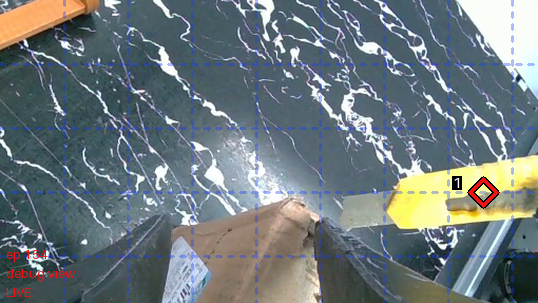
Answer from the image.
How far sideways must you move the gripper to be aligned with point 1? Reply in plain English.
For point 1: 2.8in to the right.
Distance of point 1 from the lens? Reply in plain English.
Roughly 4.7in.
